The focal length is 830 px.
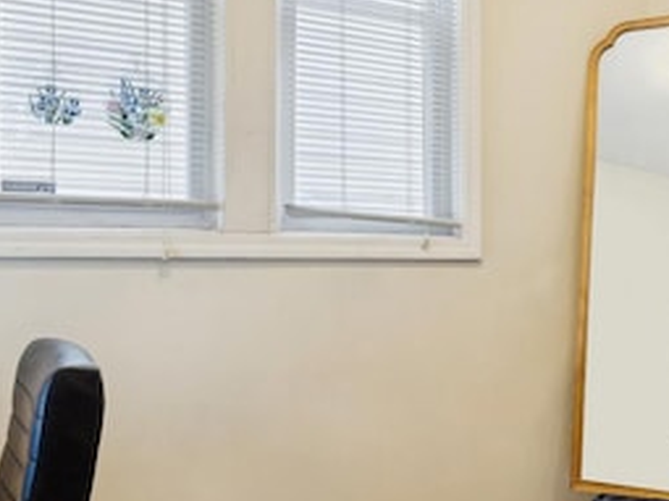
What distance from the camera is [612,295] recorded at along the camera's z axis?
266cm

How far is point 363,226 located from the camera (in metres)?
2.52

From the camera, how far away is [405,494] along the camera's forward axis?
2.46 metres

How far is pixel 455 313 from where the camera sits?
2566mm

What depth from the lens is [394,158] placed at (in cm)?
256

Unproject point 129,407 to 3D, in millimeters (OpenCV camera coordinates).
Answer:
(-508, 398, 2135)

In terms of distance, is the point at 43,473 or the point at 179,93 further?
the point at 179,93

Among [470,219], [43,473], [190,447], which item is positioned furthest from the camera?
[470,219]

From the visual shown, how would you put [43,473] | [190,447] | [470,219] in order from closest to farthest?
[43,473] → [190,447] → [470,219]

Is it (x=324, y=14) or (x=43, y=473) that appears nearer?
(x=43, y=473)

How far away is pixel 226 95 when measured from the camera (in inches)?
89.5

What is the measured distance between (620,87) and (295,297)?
1.31 m

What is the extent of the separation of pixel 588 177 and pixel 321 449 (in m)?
1.25

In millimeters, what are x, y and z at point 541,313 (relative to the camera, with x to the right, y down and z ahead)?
(693, 209, 2716)

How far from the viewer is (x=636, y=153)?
264 centimetres

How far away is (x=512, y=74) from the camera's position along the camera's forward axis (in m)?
2.68

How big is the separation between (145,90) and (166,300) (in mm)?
547

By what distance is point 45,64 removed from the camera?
2.12 metres

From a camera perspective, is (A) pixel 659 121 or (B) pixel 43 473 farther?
(A) pixel 659 121

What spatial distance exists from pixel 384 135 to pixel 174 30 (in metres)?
0.68

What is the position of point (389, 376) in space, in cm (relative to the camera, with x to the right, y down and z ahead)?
(17, 37, 246)

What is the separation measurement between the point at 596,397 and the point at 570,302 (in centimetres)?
33

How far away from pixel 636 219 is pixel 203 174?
1371mm
